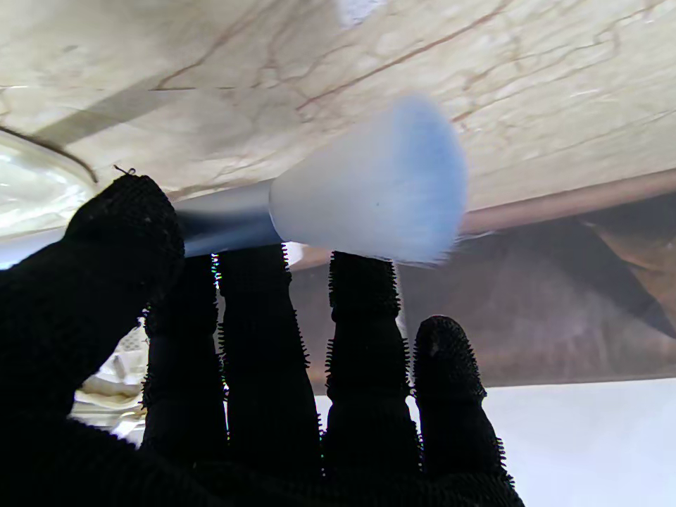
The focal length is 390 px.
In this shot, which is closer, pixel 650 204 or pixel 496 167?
pixel 496 167

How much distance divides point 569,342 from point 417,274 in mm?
181

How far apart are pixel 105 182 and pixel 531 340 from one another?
459 mm

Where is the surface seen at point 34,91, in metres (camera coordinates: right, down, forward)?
(-0.111, -0.060, 0.131)

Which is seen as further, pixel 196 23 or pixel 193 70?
pixel 193 70

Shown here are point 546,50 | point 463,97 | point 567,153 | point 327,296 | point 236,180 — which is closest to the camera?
point 546,50

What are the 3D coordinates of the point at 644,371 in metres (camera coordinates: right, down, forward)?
(0.313, 0.122, 0.427)

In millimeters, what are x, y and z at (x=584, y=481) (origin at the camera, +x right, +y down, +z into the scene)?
(253, 236, 419)

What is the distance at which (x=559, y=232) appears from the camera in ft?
1.569

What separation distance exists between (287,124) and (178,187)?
97mm

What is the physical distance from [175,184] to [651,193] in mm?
487

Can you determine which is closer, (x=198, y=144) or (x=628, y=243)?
(x=198, y=144)

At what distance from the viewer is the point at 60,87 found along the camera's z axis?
132 mm

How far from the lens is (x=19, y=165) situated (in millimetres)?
171

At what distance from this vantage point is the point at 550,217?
19.01 inches

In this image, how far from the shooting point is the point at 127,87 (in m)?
0.141

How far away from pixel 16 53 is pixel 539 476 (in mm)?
545

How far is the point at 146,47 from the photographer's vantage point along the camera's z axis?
0.405ft

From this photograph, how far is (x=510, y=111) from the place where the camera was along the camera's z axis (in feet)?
0.750

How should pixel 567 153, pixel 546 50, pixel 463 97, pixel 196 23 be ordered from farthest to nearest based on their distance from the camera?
1. pixel 567 153
2. pixel 463 97
3. pixel 546 50
4. pixel 196 23

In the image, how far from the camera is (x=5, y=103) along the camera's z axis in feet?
0.439

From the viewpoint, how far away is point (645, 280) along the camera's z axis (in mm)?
442

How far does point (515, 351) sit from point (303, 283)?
28.8 cm
